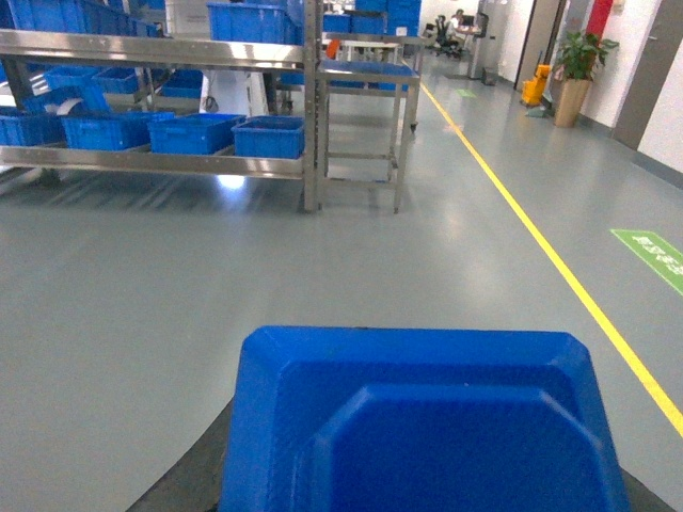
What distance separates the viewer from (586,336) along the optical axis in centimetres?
173.3

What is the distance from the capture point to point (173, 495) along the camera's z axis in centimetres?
6.4

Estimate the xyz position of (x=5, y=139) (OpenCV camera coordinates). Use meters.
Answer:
(-1.817, -0.672, 2.254)

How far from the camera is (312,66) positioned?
2.164 meters

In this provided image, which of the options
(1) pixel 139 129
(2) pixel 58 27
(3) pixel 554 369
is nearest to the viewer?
(3) pixel 554 369

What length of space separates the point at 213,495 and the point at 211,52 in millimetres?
2301

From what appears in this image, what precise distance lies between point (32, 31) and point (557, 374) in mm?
2662

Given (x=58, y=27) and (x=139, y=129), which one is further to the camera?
(x=139, y=129)

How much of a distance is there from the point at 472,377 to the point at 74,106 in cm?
321.7

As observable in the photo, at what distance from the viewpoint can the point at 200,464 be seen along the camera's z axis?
6.9 cm

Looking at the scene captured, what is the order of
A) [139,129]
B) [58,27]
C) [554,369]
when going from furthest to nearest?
[139,129]
[58,27]
[554,369]

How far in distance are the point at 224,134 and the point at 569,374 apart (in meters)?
2.696

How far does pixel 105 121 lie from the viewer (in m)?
2.286

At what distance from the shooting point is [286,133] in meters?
2.275

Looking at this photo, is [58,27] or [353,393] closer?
[353,393]

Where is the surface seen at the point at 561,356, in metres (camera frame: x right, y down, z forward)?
(0.031, 0.014, 0.064)

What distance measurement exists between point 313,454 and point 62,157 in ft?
9.110

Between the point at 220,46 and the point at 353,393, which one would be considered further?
the point at 220,46

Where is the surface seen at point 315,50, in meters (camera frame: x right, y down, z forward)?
(-0.173, -1.028, 2.038)

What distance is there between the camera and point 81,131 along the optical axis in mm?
2307

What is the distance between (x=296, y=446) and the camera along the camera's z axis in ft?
0.209

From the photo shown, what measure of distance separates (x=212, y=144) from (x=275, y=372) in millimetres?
2526

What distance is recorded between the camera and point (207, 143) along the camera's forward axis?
2.317 m
